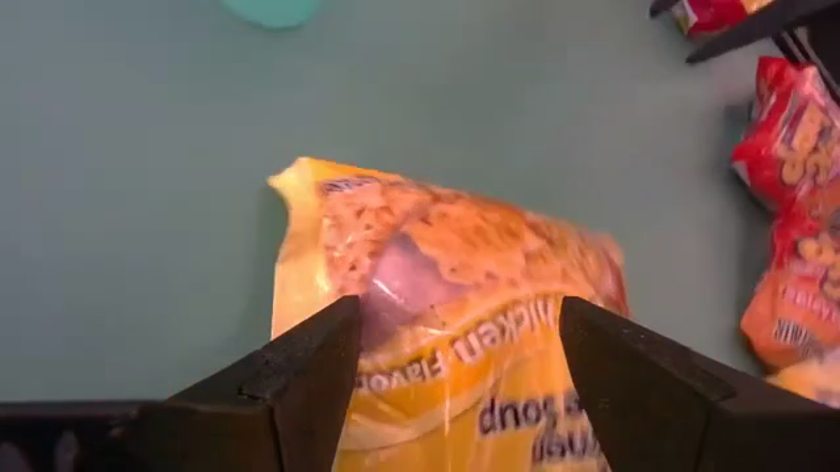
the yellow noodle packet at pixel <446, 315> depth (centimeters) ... 11
